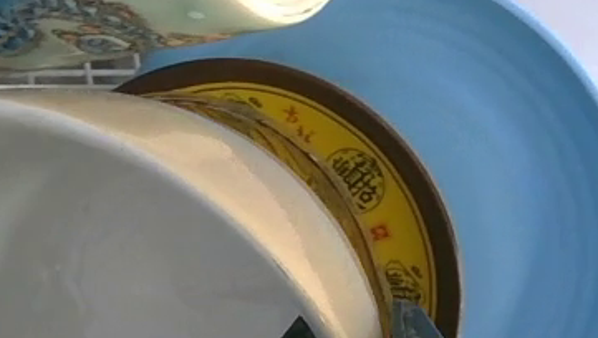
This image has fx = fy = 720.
**Question:** What depth does the camera see point [310, 148] at, in millimetres?
**Answer:** about 236 millimeters

**Question:** Depth-wise, which is further back, point [227, 151] or point [282, 4]?
**Answer:** point [282, 4]

**Question:** Tell me the distance from the camera to point [530, 186]. Report lengths in millimetres.
**Answer:** about 232 millimeters

**Question:** Give me the difference in range between point [549, 156] and point [212, 19], the first being farther. Report lengths in millimetres.
**Answer:** about 67 millimeters

**Question:** Can you tell how far point [192, 53] is from the camera, in millimetres?
**Answer:** about 241 millimeters

**Question:** Based on this photo, what's the distance between point [227, 151] and point [192, 53], in millimetres?
**Answer:** about 131 millimeters

**Question:** How far are point [282, 4] and point [310, 148] from each other, in millimetres?
**Answer:** about 80 millimeters

